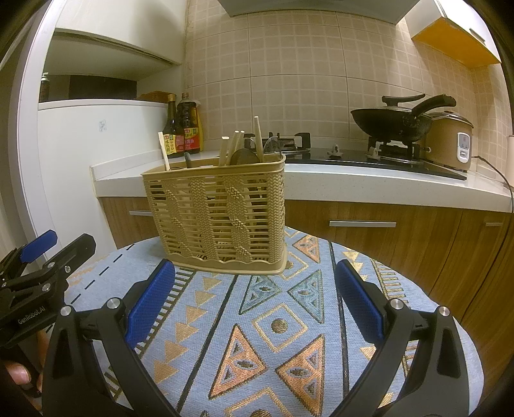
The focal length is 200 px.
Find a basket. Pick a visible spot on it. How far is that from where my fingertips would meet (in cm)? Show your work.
Where the fingertips would meet: at (257, 263), depth: about 12.9 cm
Basket: at (218, 219), depth: about 23.1 cm
Ahead = object depth - fingertip depth = 23.1 - 12.9 = 10.2 cm
Right of the fingertips: about -4.5 cm
Down from the fingertips: about -2.4 cm
Total distance = sqrt(ahead^2 + right^2 + down^2) = sqrt(10.2^2 + (-4.5)^2 + (-2.4)^2) = 11.4 cm
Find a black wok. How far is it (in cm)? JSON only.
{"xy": [388, 123], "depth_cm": 44.9}
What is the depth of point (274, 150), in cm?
55.8
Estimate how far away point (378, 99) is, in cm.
68.8
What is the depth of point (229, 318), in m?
0.189
